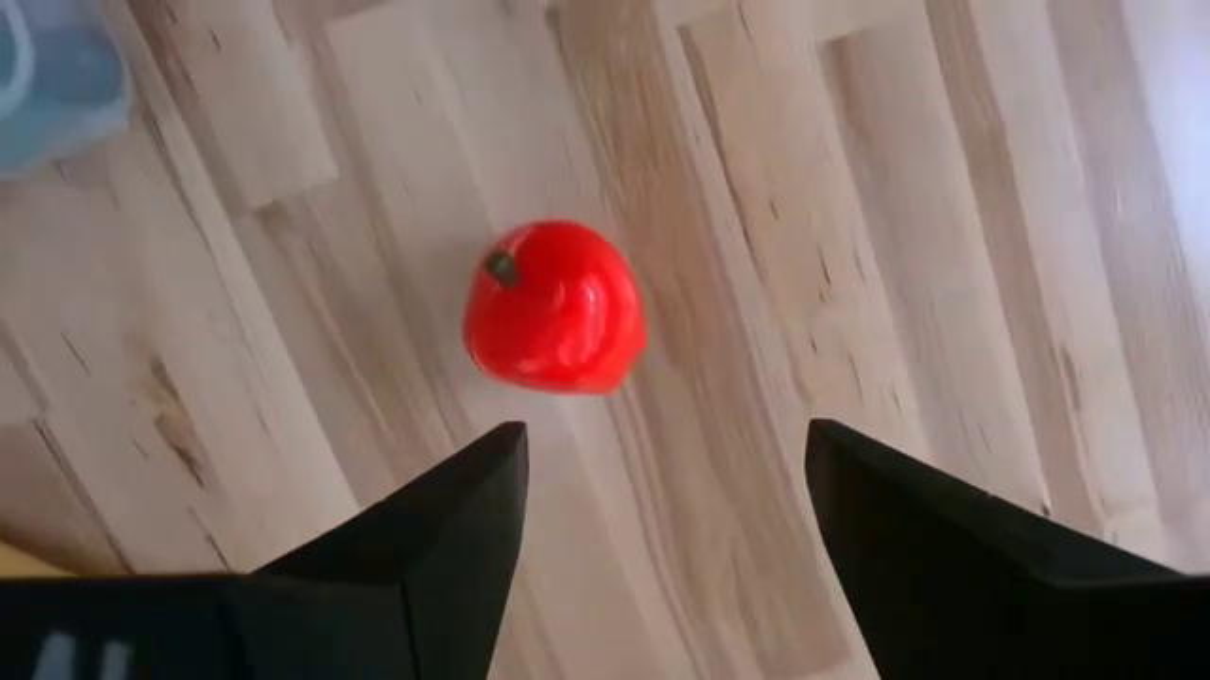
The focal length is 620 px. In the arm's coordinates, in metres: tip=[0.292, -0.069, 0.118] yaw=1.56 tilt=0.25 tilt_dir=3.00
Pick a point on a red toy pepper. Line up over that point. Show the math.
Red toy pepper: at (554, 308)
Where the gripper would land: (637, 365)
Offset right in the image ≈ -0.025 m
Offset up in the image ≈ 0.020 m
Image right, in the arm's axes = (cos(yaw), sin(yaw)) = (cos(1.56), sin(1.56)) = (0.011, 1.000)
Image up, in the arm's axes = (-sin(yaw), cos(yaw)) = (-1.000, 0.011)
Move = offset right × image right + offset up × image up = -0.025 × (0.011, 1.000) + 0.020 × (-1.000, 0.011) = (-0.020, -0.025) m
Goal = tip + move = (0.292, -0.069) + (-0.020, -0.025) = (0.272, -0.094) m
Length of the move = √((-0.020)² + (-0.025)²) = 0.032 m
Lined up before the move (within 0.02 m)? 0.032 ≥ 0.02, so no
